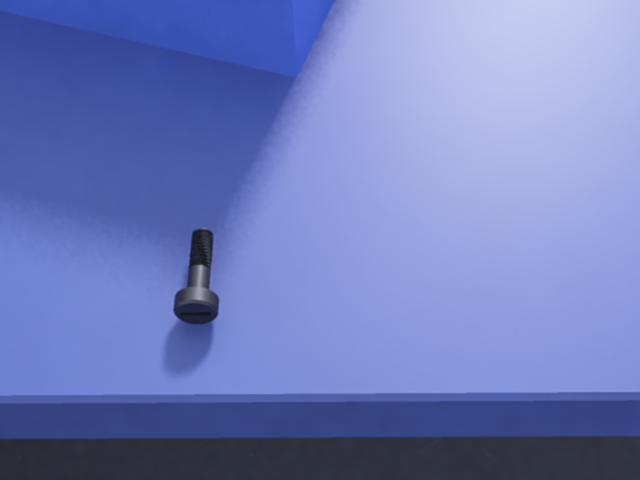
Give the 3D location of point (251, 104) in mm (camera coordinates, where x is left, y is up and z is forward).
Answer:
(27, 54, 422)

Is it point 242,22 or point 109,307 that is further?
point 242,22

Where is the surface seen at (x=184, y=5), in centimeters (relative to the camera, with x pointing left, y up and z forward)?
(5.4, 9.3, 41.9)

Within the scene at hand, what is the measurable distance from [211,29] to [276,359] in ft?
0.48

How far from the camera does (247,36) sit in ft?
1.38

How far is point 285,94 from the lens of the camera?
425mm

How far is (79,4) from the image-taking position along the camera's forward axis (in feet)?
1.44

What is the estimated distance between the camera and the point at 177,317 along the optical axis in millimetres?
356

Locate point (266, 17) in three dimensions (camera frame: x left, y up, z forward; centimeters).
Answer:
(2.1, 8.6, 40.9)

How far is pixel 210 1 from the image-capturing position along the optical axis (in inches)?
16.24

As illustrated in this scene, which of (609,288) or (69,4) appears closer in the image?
(609,288)

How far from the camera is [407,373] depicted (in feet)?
1.14

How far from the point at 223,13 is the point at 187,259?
0.10 m

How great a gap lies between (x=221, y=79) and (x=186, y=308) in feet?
0.39

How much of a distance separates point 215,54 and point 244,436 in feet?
0.53

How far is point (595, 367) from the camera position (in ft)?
1.14

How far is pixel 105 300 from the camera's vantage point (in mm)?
368

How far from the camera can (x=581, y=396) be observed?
0.34m

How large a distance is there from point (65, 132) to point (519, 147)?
0.582 feet

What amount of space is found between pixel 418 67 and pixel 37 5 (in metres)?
0.16

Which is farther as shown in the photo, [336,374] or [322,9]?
[322,9]
